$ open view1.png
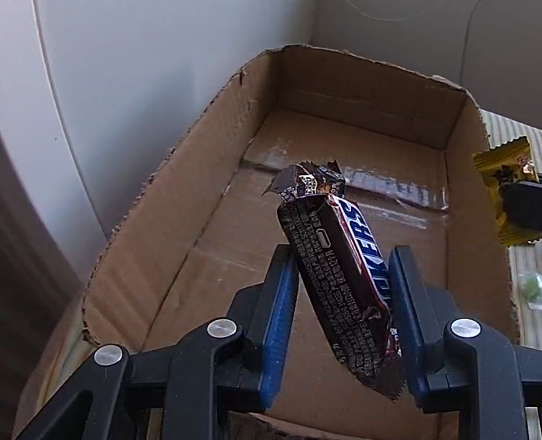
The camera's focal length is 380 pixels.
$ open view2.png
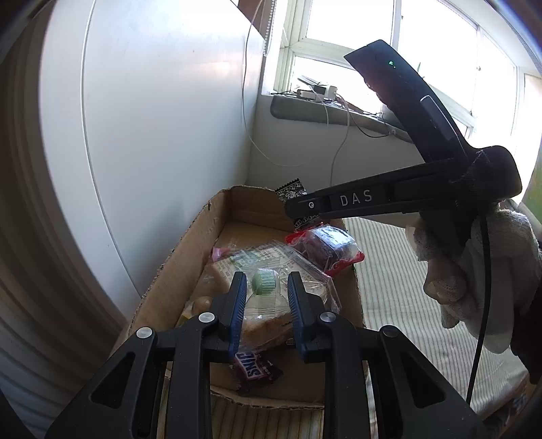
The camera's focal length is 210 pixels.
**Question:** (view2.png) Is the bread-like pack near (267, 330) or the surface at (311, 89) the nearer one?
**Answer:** the bread-like pack near (267, 330)

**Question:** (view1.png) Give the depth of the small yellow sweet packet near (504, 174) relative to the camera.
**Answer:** 0.139 meters

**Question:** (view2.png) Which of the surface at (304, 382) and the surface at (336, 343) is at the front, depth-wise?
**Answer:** the surface at (336, 343)

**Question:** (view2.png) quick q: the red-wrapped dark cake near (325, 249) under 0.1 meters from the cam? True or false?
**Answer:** false

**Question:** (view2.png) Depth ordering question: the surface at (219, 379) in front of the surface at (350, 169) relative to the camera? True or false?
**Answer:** true

